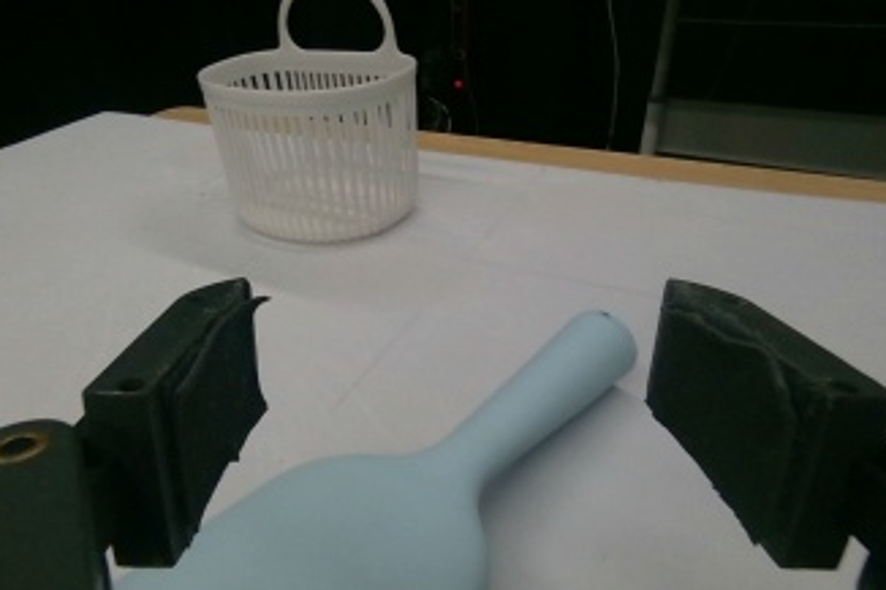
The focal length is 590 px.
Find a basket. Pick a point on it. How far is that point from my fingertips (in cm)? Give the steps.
Where the fingertips would meet: pixel (453, 347), depth ≈ 11.2 cm
Basket: pixel (311, 140), depth ≈ 31.5 cm
Ahead = object depth − fingertip depth = 31.5 − 11.2 = 20.3 cm
Right of the fingertips ≈ -5.9 cm
Down from the fingertips ≈ -9.6 cm
Total distance = √(ahead² + right² + down²) = √(20.3² + (-5.9)² + (-9.6)²) = 23.2 cm
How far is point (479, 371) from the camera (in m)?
0.254
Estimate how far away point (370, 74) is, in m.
0.368
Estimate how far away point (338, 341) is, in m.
0.278
